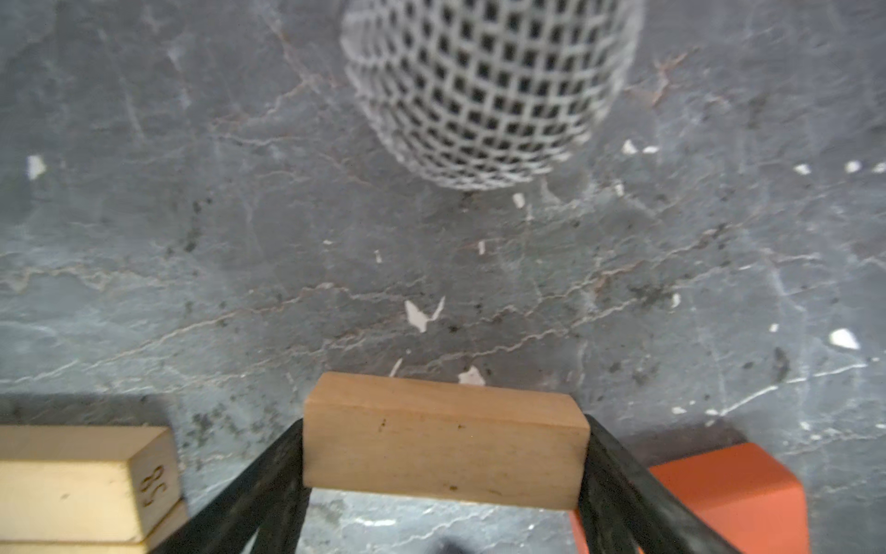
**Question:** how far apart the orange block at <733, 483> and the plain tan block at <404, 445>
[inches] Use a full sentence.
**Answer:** The 3D distance between the orange block at <733, 483> and the plain tan block at <404, 445> comes to 3.6 inches.

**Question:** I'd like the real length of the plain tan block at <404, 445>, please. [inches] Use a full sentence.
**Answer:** Measured end to end, the plain tan block at <404, 445> is approximately 2.9 inches.

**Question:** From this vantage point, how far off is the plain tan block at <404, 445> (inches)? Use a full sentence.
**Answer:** The distance between the lens and the plain tan block at <404, 445> is 3.1 inches.

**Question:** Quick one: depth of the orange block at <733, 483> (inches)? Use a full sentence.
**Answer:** The distance from the camera to the orange block at <733, 483> is 3.4 inches.

